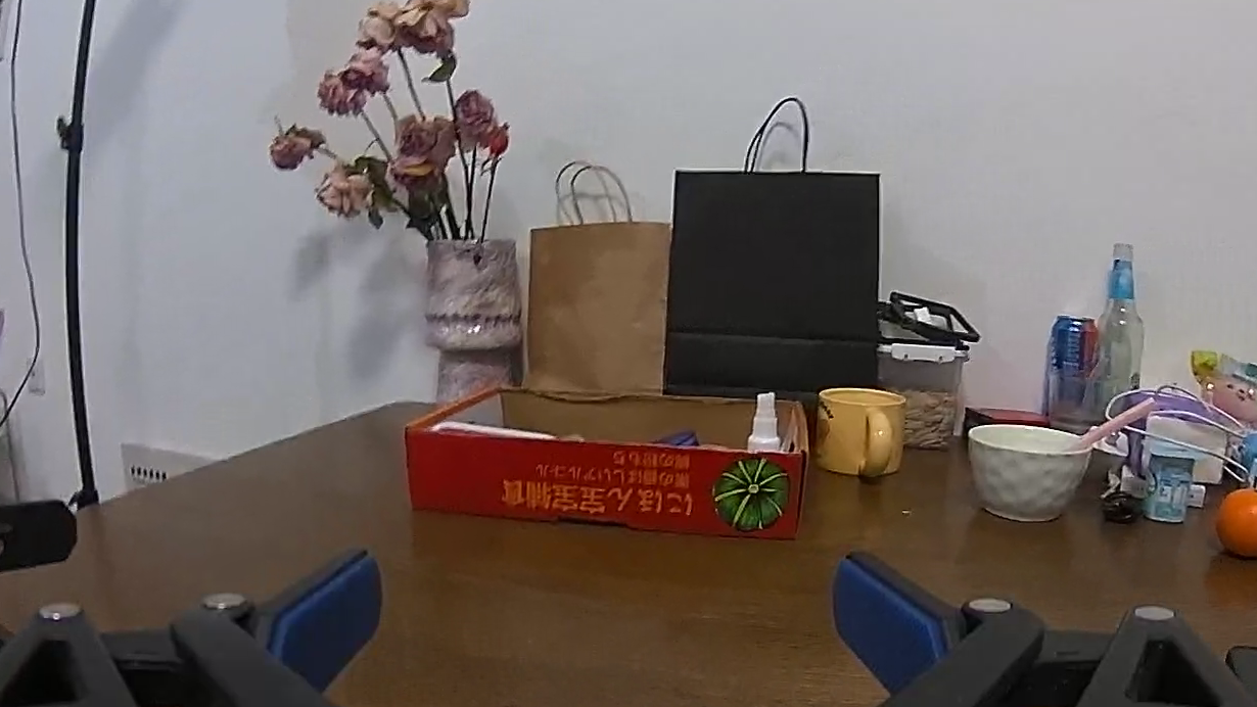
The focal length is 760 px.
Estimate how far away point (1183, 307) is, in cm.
82.1
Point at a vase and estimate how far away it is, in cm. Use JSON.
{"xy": [474, 295], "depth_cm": 98.4}
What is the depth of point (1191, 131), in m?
0.779
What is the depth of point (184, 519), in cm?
56.9
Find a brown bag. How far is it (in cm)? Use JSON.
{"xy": [594, 273], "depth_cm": 99.7}
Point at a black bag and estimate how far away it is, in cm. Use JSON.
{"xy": [775, 258], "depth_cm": 87.6}
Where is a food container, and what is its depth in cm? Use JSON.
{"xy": [928, 341], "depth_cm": 84.1}
